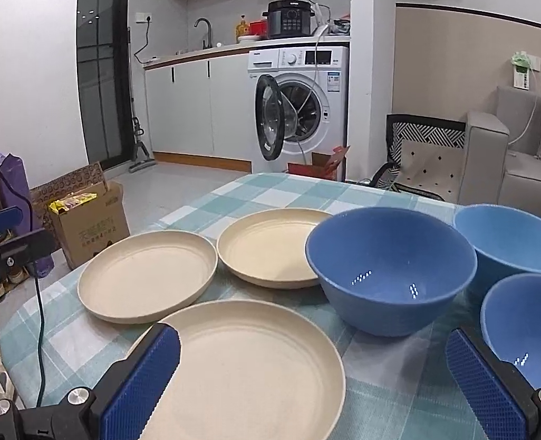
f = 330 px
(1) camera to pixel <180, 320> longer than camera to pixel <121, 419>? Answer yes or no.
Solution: yes
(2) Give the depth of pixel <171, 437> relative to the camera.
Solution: approx. 0.20 m
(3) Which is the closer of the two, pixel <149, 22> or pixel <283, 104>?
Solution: pixel <283, 104>
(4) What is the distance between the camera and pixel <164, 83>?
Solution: approx. 2.46 m
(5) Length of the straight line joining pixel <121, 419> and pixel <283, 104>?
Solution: approx. 1.72 m
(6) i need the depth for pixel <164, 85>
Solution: approx. 2.46 m
